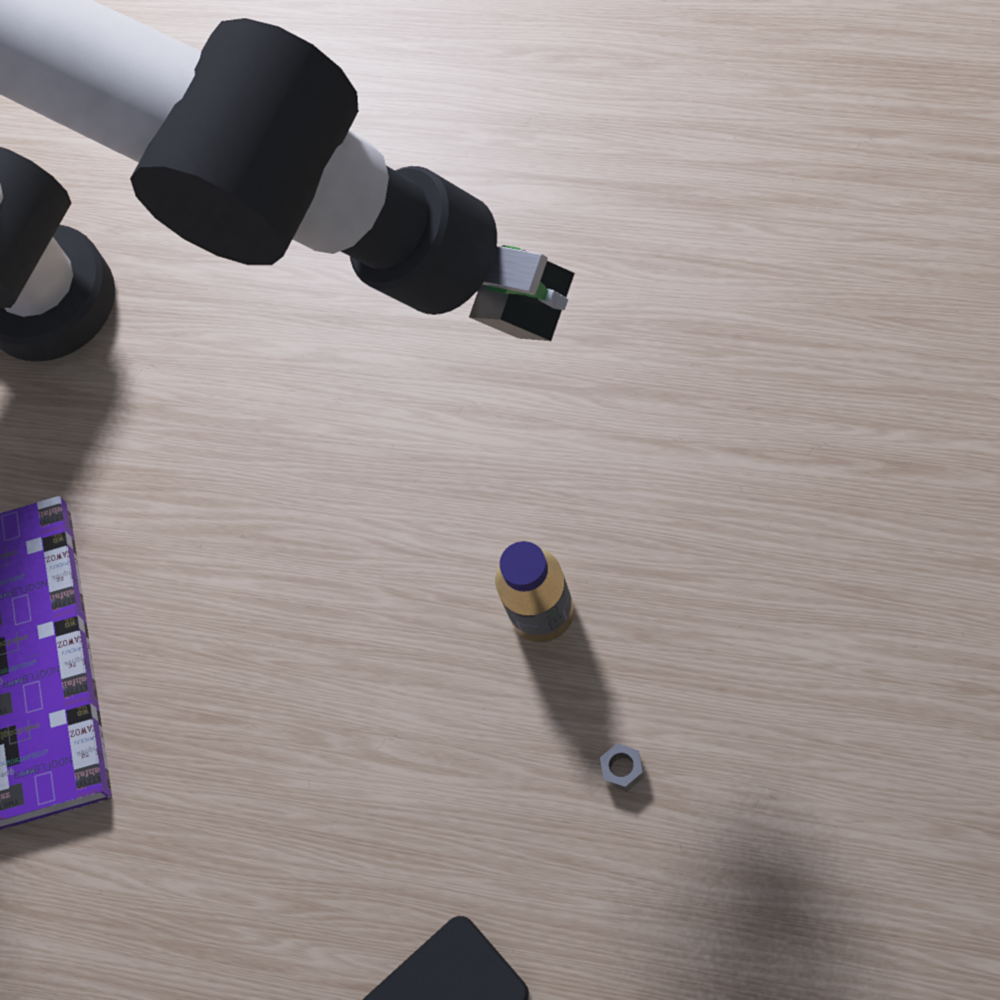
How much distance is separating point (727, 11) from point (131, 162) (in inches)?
19.24

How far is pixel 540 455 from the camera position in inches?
50.81

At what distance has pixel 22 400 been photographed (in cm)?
138.0

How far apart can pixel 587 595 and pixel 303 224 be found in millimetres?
428

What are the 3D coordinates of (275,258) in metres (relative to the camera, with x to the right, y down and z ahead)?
(-0.109, -0.118, 0.881)

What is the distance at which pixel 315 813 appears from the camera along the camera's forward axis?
1211 mm

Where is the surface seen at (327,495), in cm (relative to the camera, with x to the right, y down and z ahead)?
(-12.4, -0.3, 130.5)

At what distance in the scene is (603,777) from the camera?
1175 millimetres

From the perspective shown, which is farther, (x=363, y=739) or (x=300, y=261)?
(x=300, y=261)

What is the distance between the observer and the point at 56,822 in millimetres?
1238

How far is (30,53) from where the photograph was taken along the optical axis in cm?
88.2

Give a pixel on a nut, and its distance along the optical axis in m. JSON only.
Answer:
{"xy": [616, 755], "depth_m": 1.183}

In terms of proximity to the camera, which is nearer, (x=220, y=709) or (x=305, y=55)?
(x=305, y=55)

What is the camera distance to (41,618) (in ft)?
4.201

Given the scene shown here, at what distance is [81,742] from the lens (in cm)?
123.7

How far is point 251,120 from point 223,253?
82mm

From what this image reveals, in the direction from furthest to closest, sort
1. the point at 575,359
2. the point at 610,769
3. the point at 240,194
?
the point at 575,359, the point at 610,769, the point at 240,194

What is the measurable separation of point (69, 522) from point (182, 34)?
1.449 feet
